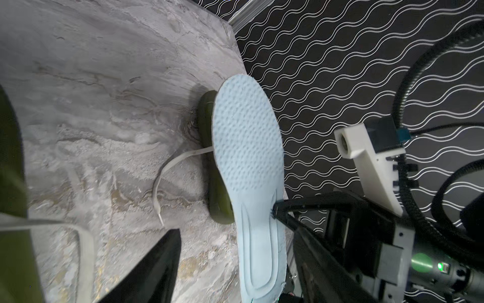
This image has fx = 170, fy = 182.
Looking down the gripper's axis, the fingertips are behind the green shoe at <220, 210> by 0.154 metres.
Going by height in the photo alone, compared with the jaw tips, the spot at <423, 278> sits lower.
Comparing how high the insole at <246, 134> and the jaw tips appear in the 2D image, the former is higher.
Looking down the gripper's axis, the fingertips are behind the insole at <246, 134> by 0.110 metres.
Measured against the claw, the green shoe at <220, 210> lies left.
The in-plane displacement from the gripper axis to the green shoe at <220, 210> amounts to 0.031 metres to the left and 0.146 metres down.
